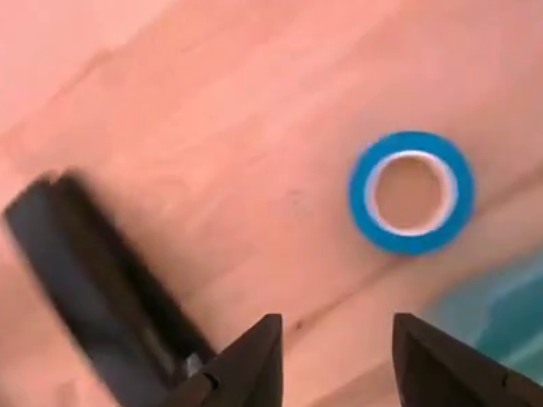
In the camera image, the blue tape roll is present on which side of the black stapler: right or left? right
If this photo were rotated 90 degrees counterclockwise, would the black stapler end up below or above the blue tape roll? below
